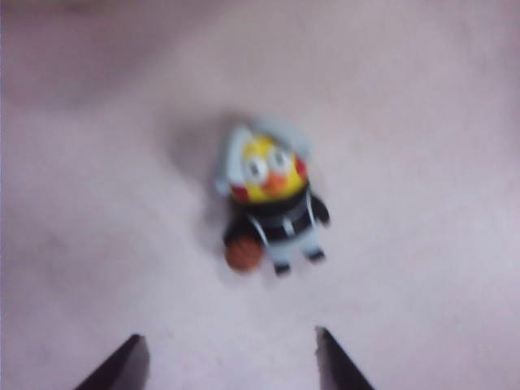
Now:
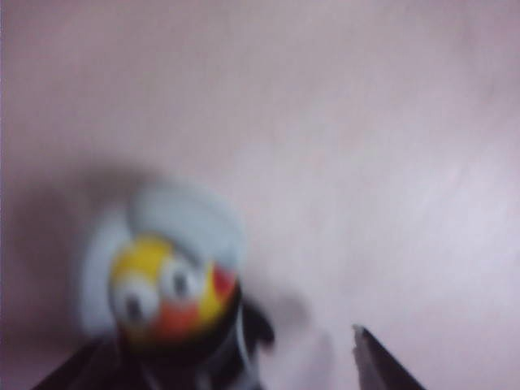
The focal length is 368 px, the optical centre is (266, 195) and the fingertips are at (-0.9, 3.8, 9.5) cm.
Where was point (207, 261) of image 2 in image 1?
[292, 154]
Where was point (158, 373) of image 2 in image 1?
[260, 218]
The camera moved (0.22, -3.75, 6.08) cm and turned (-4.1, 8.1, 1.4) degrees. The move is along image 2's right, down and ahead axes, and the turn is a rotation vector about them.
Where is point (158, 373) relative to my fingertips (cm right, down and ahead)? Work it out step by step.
In image 1: (260, 218)
Lens distortion: small
Corrected for the turn = (260, 218) rotated by (4.1, -8.1, -1.4) degrees = (208, 192)
Shift in y = 192 - 373 = -181 px
Pixels from centre = 192 - 195 = -3 px
Depth = (focal length · move down - pixels from centre · move ahead) / shift = (368 · (-3.75) - (-3) · 6.08) / (-181) = (-1380 - (-18.24)) / (-181) = -1361.76 / (-181) = 7.5 cm
Right of the camera = (x - centre x) · depth / focal length = (158 - 266) · 7.5 / 368 = -2.2 cm
Down from the camera = (y - centre y) · depth / focal length = (373 - 195) · 7.5 / 368 = 3.6 cm
From the fingertips = (right, down, depth) - fingertips = (-2.2, 3.6, 7.5) - (-0.9, 3.8, 9.5) = (-1.3, -0.2, -2.0) cm
Between the fingers? maybe
